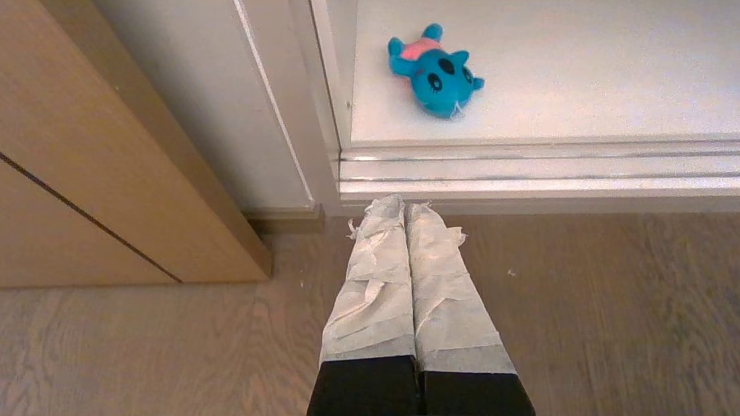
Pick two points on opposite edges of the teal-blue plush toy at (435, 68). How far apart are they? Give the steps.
True span ≈ 13.9 cm
Endpoints: (413, 42), (466, 104)
Span in pixels = √((466 − 413)² + (104 − 42)²) = 82 px
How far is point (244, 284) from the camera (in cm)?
72.6
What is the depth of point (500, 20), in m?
0.827
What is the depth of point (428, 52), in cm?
70.5
